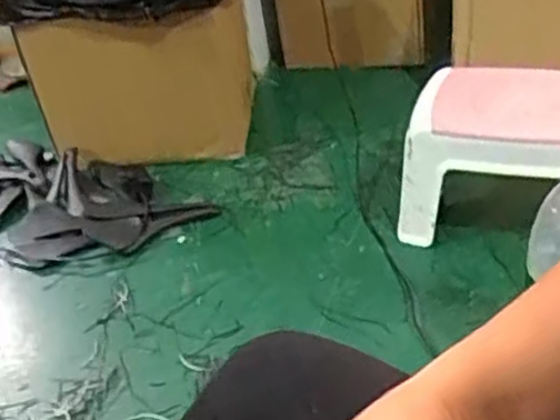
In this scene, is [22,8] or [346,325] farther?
[22,8]

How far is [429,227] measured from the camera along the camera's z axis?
3.794 feet

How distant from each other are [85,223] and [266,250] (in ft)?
1.030

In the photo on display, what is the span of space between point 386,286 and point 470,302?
5.09 inches

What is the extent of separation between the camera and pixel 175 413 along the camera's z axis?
39.19 inches

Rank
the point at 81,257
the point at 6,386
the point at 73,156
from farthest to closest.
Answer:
the point at 73,156 > the point at 81,257 > the point at 6,386

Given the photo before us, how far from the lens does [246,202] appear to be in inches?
53.03

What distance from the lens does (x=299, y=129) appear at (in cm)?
148.1

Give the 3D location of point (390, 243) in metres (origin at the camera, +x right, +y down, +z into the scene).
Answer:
(0.174, 0.054, 1.220)

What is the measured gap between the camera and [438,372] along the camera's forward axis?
14.86 inches

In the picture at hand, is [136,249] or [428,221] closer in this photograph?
[428,221]

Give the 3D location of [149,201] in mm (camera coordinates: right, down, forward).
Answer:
(-229, -14, 1354)

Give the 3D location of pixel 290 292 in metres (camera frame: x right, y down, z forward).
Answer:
(0.016, 0.126, 1.170)

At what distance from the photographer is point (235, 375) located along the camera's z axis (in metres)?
0.511

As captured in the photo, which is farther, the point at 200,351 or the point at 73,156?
the point at 73,156

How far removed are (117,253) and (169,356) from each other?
25.6 cm

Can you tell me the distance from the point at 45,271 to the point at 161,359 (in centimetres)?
29.9

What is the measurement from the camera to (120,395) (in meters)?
1.029

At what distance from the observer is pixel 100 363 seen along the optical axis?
1076 millimetres

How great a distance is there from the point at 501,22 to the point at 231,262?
656mm

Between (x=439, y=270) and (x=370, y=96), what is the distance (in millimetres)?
524

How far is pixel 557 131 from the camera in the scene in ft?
3.503

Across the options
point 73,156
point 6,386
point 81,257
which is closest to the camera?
point 6,386
